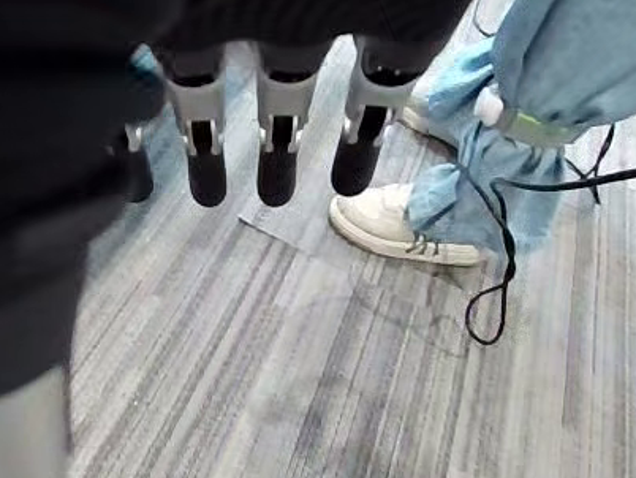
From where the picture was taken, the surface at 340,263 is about 79.0 cm away.
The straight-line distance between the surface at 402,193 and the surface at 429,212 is 6.7 cm.
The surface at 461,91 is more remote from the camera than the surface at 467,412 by 22.7 cm.
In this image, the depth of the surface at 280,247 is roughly 77.7 cm.
